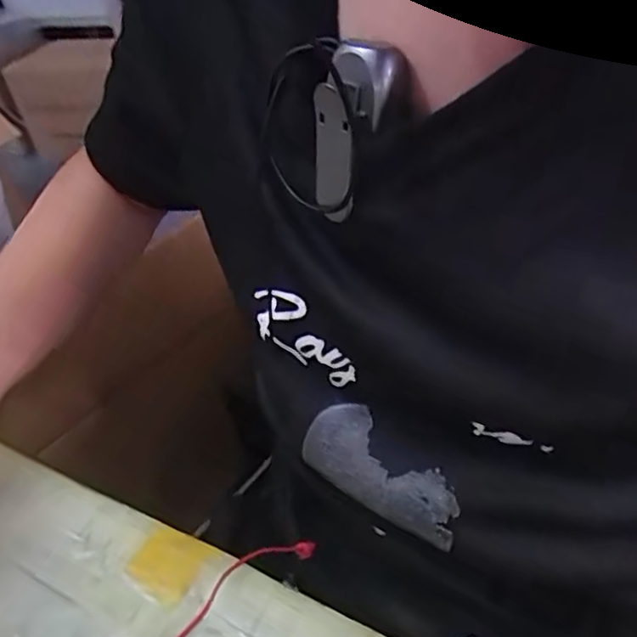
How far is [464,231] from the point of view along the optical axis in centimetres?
19.9

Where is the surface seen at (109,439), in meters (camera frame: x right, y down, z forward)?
(-0.304, 0.176, 0.903)

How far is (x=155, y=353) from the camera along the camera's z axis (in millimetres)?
947

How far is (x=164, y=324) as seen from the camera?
95.0 centimetres

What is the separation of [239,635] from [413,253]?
0.607ft

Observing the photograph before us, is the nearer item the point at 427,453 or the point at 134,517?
the point at 427,453

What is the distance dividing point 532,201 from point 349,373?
0.382ft

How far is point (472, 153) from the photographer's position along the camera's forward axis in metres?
0.189

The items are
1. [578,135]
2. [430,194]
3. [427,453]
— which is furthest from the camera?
[427,453]

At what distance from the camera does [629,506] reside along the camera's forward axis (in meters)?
0.214

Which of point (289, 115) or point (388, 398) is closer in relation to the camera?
point (289, 115)

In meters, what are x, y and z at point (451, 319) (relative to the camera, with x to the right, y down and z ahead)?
(0.047, 0.000, 0.220)

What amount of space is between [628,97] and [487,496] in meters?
0.156

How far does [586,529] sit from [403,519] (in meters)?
0.072

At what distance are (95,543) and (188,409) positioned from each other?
68.4 cm

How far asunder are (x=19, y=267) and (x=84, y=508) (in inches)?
6.42

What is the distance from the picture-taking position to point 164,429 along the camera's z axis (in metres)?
0.968

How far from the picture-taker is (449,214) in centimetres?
19.8

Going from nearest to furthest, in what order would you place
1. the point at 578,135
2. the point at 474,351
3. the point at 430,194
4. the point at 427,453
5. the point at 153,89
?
1. the point at 578,135
2. the point at 430,194
3. the point at 474,351
4. the point at 427,453
5. the point at 153,89

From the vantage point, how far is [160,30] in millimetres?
350

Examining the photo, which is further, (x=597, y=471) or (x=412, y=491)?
(x=412, y=491)

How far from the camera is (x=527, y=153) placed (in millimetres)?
183

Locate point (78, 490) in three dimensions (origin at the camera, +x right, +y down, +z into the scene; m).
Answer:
(-0.130, 0.093, 0.337)
